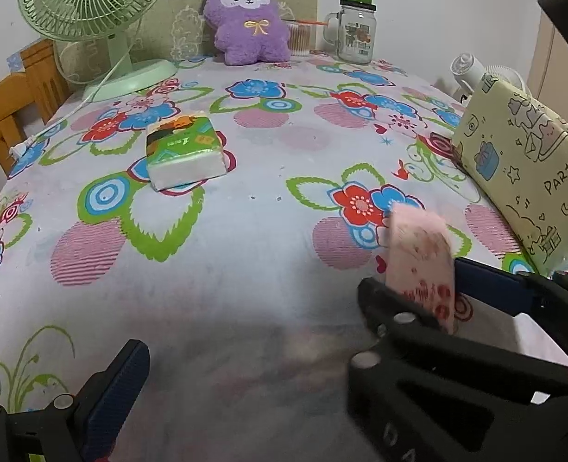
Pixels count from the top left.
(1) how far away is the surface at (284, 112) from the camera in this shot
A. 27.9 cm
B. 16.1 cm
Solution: A.
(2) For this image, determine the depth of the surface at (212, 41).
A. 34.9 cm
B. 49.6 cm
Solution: B.
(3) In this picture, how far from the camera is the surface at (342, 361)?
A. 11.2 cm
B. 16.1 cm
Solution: A.
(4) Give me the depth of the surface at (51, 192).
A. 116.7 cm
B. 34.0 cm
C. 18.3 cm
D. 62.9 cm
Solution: C.
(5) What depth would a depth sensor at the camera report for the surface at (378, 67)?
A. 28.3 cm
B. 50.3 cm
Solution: B.
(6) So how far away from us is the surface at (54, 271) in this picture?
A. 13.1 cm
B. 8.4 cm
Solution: A.
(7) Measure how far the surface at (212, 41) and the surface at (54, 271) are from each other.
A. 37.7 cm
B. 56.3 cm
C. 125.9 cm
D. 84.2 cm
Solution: B.
